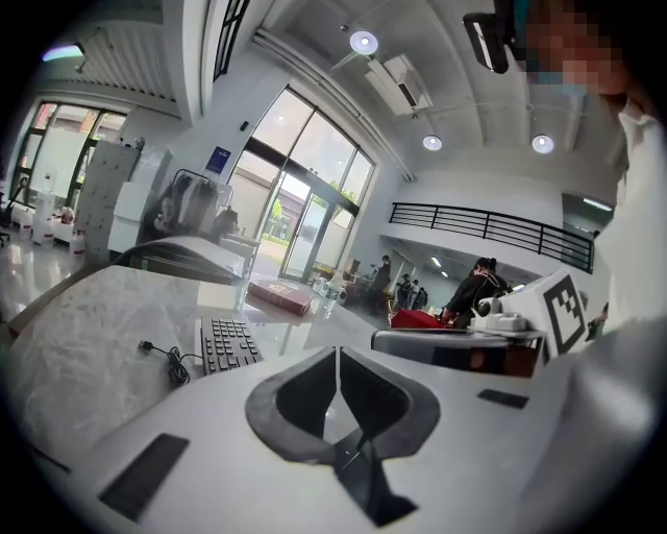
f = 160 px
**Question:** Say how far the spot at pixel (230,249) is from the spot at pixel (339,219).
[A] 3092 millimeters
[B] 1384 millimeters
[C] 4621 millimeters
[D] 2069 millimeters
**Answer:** [A]

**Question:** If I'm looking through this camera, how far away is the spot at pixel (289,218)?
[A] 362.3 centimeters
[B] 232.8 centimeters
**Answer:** [A]

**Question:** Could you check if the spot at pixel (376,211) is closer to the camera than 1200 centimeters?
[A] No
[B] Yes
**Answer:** [B]

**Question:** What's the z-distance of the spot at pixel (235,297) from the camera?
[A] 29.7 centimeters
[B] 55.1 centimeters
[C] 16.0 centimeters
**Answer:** [B]

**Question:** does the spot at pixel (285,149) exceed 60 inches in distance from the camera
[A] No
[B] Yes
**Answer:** [B]

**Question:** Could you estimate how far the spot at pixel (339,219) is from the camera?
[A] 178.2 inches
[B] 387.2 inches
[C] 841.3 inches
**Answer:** [A]

